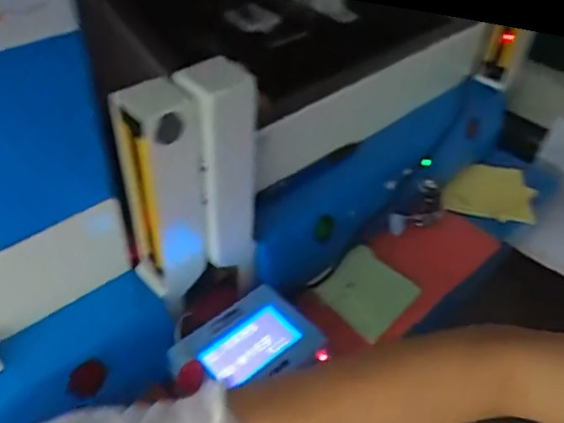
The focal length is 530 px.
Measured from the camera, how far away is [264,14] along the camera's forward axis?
62.1 centimetres

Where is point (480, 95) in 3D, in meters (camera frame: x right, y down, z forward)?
(0.212, -0.123, 0.568)

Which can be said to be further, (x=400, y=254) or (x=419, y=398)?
(x=400, y=254)

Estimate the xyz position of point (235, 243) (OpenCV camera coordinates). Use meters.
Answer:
(-0.036, 0.025, 0.416)

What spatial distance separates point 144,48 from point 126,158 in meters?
0.142

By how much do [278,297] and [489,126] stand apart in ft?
1.123

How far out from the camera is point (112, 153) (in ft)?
1.121

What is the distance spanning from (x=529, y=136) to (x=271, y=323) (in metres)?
0.454

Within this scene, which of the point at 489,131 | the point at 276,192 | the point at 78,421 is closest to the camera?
the point at 78,421

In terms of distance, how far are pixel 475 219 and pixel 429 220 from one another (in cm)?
7.4

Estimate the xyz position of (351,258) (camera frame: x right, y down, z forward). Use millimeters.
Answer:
(65, 43, 492)

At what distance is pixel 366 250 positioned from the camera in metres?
0.508

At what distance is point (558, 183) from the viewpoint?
0.652 m

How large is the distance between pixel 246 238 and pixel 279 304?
0.200ft

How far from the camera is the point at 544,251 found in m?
0.722

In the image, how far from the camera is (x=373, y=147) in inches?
20.80

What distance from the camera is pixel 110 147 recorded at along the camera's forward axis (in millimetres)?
338

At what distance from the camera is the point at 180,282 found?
40.5 centimetres

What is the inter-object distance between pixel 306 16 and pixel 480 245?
1.215 feet

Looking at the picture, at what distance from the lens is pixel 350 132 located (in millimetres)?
842

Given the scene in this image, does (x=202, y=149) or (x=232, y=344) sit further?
(x=232, y=344)

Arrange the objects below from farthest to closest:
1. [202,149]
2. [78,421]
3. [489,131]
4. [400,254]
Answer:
[489,131] → [400,254] → [202,149] → [78,421]

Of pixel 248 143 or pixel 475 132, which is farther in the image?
pixel 475 132
